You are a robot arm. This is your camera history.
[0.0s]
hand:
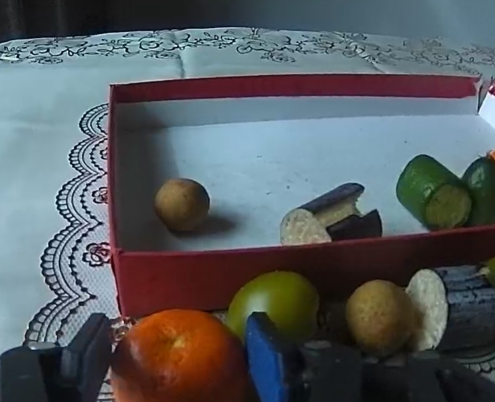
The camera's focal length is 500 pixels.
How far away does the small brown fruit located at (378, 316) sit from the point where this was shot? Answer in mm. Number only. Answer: 179
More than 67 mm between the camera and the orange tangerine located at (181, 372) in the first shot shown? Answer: Yes.
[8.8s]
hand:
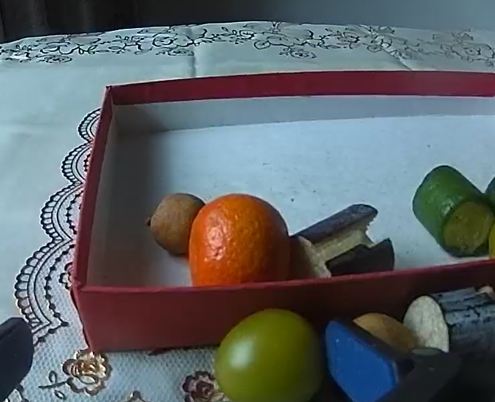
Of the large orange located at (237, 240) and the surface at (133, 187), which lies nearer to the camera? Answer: large orange located at (237, 240)
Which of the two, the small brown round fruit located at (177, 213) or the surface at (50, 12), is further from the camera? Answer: surface at (50, 12)
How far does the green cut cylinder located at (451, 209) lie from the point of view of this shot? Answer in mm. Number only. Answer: 215
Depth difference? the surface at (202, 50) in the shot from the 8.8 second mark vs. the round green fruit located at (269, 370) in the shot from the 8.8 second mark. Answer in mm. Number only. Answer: 321
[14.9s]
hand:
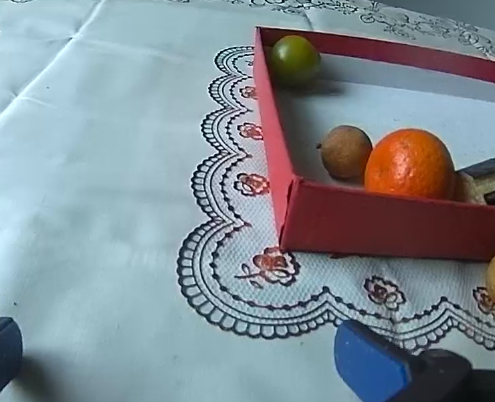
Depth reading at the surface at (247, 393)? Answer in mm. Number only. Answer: 149
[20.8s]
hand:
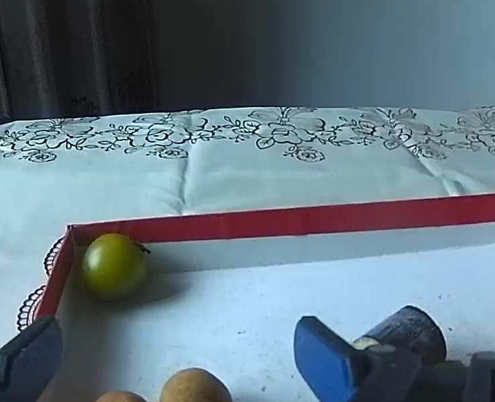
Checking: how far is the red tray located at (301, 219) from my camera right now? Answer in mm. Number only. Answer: 284
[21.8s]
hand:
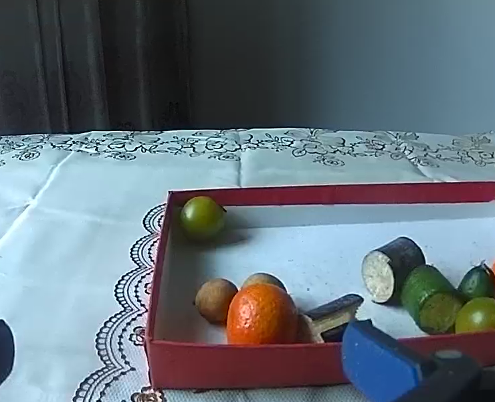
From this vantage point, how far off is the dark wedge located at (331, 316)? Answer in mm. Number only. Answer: 254
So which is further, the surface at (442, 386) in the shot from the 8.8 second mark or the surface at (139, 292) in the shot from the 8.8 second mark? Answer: surface at (139, 292) in the shot from the 8.8 second mark
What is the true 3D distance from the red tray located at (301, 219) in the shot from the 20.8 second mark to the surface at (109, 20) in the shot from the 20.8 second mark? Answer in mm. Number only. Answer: 998
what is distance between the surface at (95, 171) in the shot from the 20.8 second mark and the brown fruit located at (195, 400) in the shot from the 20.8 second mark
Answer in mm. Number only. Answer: 262
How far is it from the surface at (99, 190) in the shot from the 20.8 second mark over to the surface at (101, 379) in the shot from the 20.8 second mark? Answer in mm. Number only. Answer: 192
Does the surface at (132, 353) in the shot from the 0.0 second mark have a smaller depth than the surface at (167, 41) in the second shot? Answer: Yes.
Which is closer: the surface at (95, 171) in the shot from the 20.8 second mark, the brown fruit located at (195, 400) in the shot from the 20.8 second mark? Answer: brown fruit located at (195, 400) in the shot from the 20.8 second mark
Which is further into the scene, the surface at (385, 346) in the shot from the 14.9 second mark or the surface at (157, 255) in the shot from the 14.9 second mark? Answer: surface at (157, 255) in the shot from the 14.9 second mark
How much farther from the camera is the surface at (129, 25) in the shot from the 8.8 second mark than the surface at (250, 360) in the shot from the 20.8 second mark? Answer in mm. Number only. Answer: 1016
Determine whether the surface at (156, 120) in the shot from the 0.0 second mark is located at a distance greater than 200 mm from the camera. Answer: Yes.
